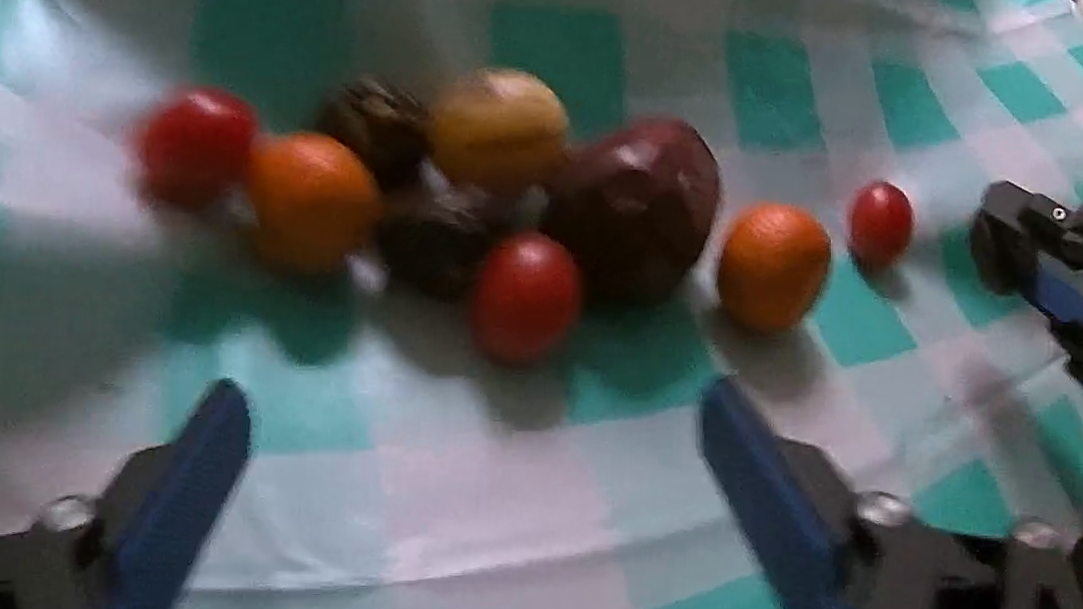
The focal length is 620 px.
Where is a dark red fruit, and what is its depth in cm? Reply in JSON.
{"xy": [634, 209], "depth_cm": 17.5}
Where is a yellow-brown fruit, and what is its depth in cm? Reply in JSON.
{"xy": [501, 126], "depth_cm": 19.4}
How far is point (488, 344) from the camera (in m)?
0.170
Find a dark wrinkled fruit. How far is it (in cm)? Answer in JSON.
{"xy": [436, 239], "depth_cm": 17.6}
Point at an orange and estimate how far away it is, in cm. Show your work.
Position in the image: (310, 201)
Edge pixels: (308, 133), (321, 274)
Size in the image = √((321 - 308)² + (274 - 133)²) = 142 px
Actual size ≈ 4.2 cm
Depth = focal length × actual size / size in the image = 620 × 4.2 / 142 = 18.3 cm
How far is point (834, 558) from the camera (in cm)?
6.2
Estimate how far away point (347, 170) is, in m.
0.174
